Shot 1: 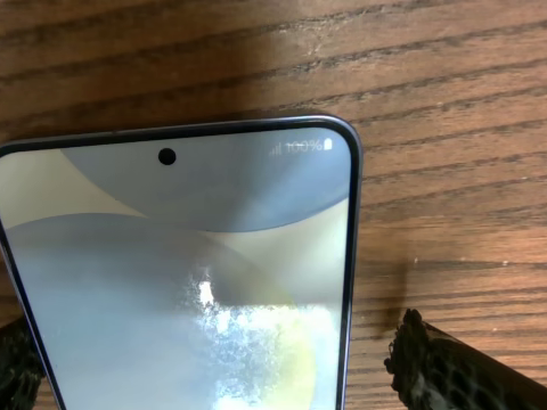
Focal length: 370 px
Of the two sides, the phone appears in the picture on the left.
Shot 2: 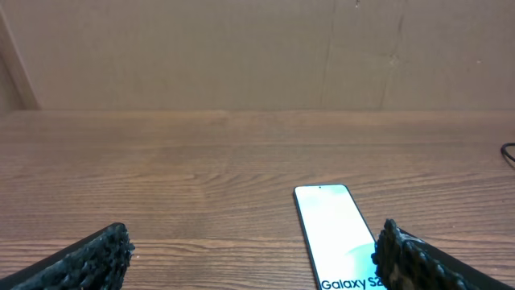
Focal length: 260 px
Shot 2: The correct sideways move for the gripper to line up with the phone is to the right.
